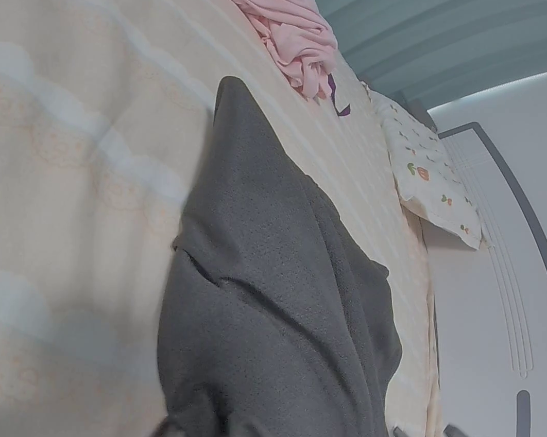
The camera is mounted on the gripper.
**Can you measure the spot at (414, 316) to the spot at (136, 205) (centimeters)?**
64.1

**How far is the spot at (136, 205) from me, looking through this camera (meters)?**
0.101

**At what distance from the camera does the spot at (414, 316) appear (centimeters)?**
56.7

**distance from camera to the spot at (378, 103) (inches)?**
42.6

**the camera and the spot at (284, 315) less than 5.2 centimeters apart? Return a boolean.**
False

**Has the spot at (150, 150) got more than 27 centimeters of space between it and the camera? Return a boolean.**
False

